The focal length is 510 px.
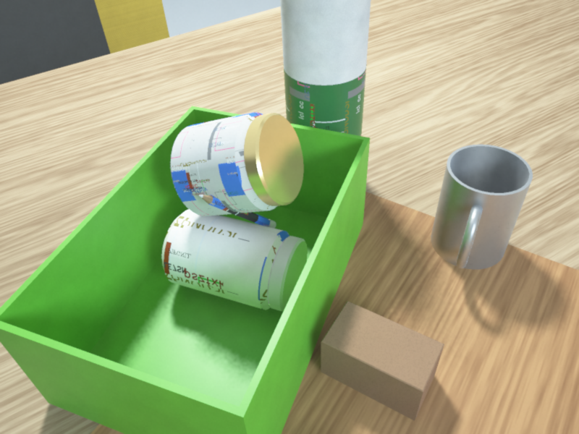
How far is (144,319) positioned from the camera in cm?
49.5

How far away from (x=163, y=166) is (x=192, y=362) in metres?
0.198

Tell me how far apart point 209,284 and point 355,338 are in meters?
0.145

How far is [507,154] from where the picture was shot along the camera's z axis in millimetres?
504

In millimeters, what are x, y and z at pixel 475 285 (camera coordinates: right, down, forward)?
(189, 69, 513)

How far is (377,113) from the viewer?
0.751 metres

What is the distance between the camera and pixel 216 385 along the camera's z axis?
17.38 inches

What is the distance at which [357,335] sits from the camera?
417 mm

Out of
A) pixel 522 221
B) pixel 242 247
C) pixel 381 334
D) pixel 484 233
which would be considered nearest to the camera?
pixel 381 334

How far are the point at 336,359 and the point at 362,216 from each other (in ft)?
0.628

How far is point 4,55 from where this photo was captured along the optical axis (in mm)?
1729

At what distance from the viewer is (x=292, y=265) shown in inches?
18.08

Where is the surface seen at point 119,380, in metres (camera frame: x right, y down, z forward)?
(-0.113, 0.109, 0.336)

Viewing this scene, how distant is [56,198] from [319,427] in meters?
0.437

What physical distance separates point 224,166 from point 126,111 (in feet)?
1.411

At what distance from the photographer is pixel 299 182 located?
1.533ft

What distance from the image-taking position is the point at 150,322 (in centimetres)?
49.3

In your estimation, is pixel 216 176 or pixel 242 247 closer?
pixel 216 176

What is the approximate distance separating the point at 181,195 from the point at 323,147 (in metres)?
0.158

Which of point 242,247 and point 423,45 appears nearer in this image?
point 242,247

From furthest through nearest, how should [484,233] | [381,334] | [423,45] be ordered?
1. [423,45]
2. [484,233]
3. [381,334]

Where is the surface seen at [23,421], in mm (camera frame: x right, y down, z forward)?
(-226, 173, 430)
